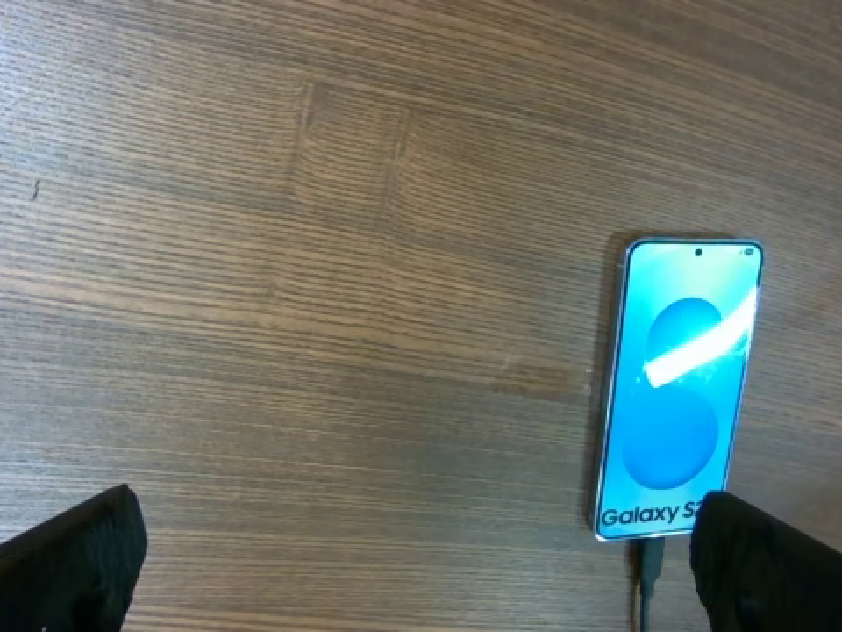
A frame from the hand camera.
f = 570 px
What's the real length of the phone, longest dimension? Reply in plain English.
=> The overall length of the phone works out to 14.5 cm.
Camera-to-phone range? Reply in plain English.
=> From the viewpoint of this photo, the phone is 25.1 cm away.
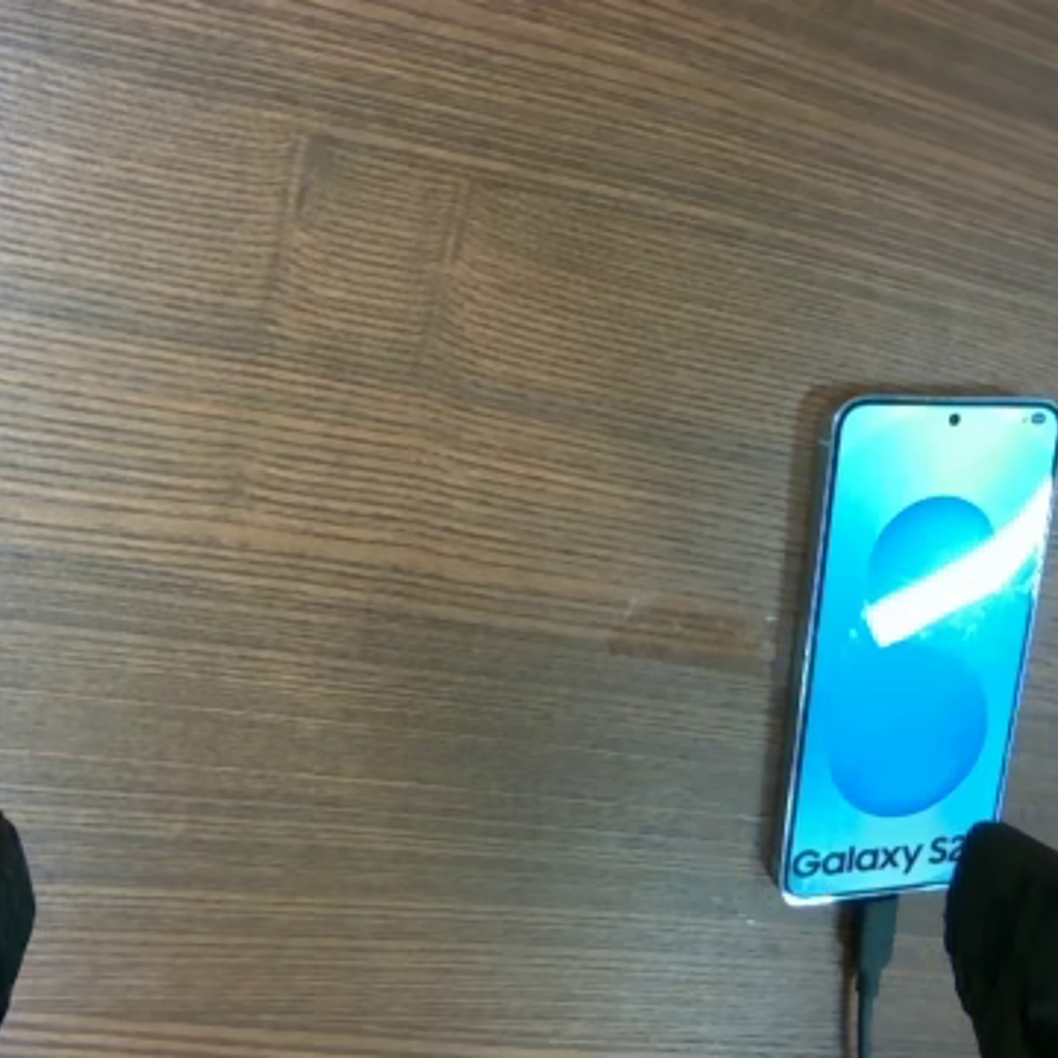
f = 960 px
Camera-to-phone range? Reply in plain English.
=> From the viewpoint of this photo, the phone is 25.1 cm away.
